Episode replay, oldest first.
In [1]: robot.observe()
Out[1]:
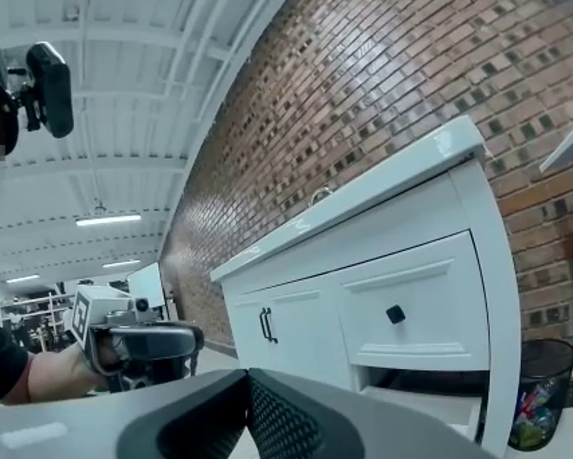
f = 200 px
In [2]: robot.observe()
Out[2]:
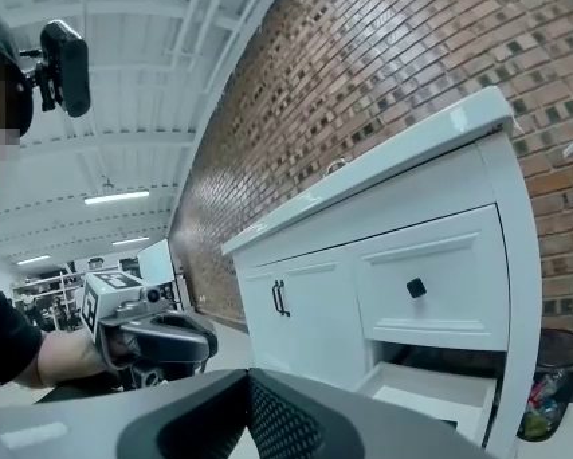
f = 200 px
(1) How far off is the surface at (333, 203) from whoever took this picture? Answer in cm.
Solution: 47.6
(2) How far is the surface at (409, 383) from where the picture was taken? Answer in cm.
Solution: 34.5
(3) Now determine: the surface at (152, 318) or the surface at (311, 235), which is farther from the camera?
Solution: surface at (311, 235)
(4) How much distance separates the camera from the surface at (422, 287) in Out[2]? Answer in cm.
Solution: 32.3
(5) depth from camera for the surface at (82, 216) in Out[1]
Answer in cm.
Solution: 282.1
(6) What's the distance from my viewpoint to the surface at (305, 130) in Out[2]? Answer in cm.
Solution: 119.6
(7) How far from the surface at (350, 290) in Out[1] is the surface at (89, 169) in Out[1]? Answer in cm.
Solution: 340.6
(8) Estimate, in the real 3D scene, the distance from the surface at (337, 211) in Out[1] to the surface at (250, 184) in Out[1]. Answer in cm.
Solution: 132.8
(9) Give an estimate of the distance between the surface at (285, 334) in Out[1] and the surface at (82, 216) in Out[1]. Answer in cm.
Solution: 459.4
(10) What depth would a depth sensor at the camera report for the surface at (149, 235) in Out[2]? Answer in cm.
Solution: 395.9
